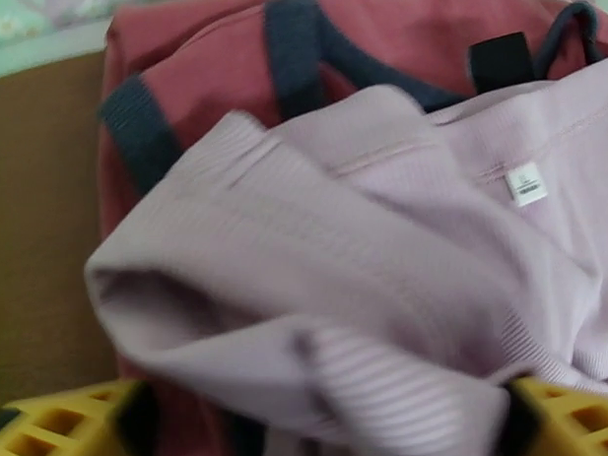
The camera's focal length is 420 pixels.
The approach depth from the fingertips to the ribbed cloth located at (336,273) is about 1 centimetre.
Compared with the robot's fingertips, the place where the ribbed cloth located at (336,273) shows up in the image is higher.
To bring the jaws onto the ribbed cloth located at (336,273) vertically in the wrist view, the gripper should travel 3 centimetres up.
